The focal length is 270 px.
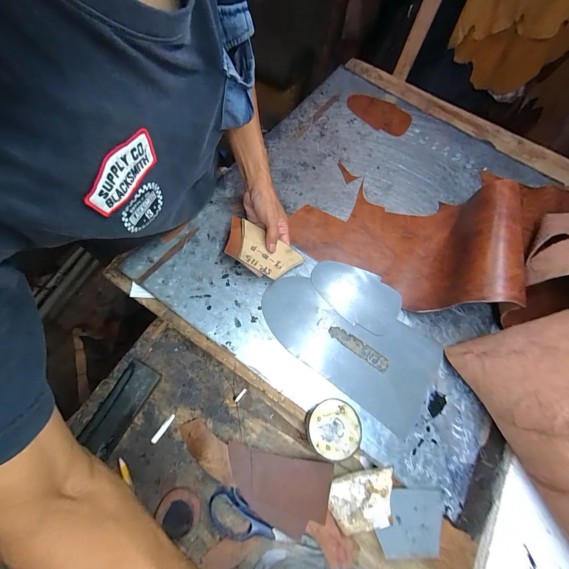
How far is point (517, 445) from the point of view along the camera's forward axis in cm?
36.5

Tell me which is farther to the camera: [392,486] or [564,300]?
[564,300]

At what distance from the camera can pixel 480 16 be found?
1042mm

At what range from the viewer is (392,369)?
44.1 centimetres

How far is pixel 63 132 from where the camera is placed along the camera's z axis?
0.173 metres

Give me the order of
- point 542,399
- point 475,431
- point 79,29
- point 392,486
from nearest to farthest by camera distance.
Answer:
point 79,29 < point 542,399 < point 392,486 < point 475,431

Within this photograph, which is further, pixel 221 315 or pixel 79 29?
pixel 221 315

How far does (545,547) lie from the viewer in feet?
1.150

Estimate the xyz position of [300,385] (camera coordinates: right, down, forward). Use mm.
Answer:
(25, 156, 415)

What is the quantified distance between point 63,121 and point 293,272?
0.366m

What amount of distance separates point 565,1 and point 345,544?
1.568 meters

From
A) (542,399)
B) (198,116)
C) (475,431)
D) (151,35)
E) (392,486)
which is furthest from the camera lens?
(475,431)

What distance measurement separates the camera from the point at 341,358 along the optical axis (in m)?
0.442

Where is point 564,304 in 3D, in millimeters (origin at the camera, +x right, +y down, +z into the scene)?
(471, 34, 453)

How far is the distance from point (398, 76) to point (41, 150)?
880mm

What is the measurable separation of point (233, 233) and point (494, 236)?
42.0 centimetres

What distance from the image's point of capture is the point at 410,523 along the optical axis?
0.362 m

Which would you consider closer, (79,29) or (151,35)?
(79,29)

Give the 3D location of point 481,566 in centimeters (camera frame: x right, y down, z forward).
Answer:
(25.0, 35.8, 34.1)

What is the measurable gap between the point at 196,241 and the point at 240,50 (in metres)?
0.284

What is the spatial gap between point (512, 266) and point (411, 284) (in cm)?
14.4

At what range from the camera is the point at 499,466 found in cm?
39.4

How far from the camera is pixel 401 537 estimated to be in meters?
0.356
